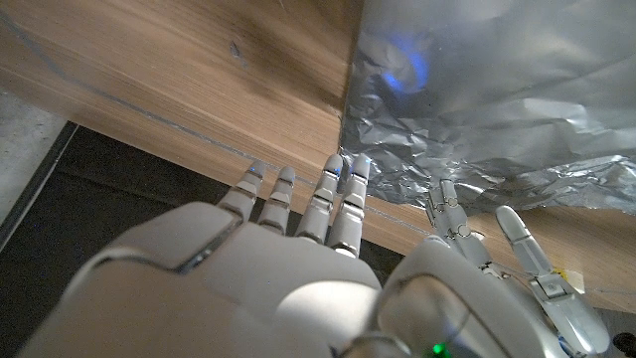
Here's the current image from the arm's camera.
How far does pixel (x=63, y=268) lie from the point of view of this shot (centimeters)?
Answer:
Roughly 48.6 cm
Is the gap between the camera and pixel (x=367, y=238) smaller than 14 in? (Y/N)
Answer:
N
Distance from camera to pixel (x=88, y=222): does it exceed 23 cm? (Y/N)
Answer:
Y
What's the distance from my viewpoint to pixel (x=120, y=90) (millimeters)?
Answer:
Roughly 315 mm
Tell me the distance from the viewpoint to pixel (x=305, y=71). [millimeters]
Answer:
Roughly 186 mm
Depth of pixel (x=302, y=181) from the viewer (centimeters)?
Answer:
Roughly 41.3 cm
